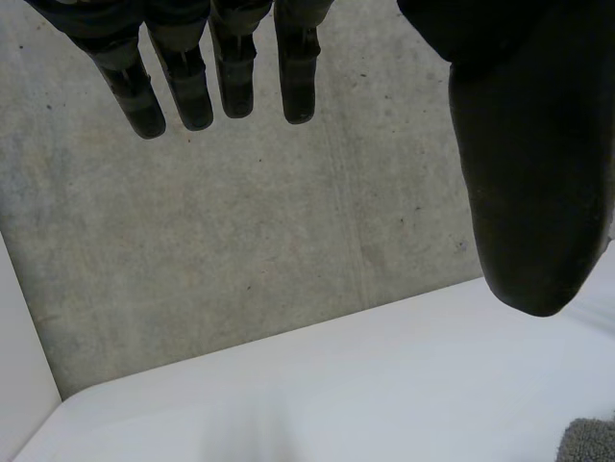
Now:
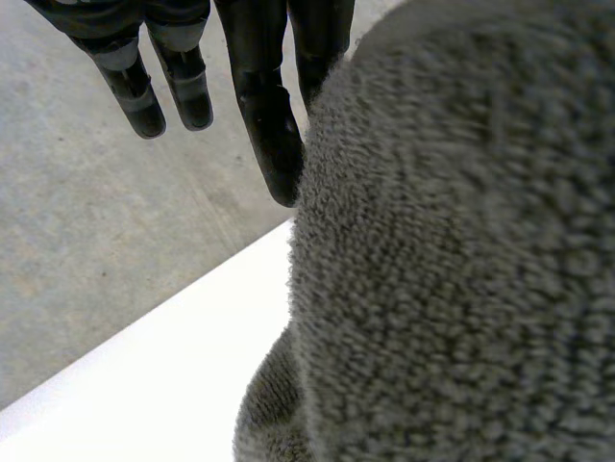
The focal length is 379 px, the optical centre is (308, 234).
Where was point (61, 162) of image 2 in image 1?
[253, 180]
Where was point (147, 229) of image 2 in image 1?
[299, 260]
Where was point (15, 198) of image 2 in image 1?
[207, 200]
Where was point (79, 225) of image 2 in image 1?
[245, 238]
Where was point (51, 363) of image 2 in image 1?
[178, 350]
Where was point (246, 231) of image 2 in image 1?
[383, 291]
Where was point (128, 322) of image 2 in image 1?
[251, 339]
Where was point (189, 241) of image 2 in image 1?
[330, 283]
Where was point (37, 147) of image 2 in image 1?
[240, 162]
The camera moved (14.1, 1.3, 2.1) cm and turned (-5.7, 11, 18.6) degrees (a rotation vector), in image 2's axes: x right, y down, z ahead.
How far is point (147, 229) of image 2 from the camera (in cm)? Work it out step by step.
Match in image 1: (299, 260)
Lens distortion: small
Without the rotation = (299, 260) rotated by (5.7, -11, -18.6) degrees = (229, 236)
Parallax in x = 229 - 147 = 82 px
Pixels from centre = 229 - 308 = -79 px
Depth = (focal length × move right - pixels from centre × move ahead) / parallax = (379 × 14.1 - (-79) × 2.1) / 82 = (5343.9 - (-165.9)) / 82 = 5509.8 / 82 = 67.2 cm
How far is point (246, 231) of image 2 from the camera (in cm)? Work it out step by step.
Match in image 1: (383, 291)
Lens distortion: small
Without the rotation = (383, 291) rotated by (5.7, -11, -18.6) degrees = (318, 238)
Parallax in x = 318 - 246 = 72 px
Pixels from centre = 318 - 308 = 10 px
Depth = (focal length × move right - pixels from centre × move ahead) / parallax = (379 × 14.1 - 10 × 2.1) / 72 = (5343.9 - 21) / 72 = 5322.9 / 72 = 73.9 cm
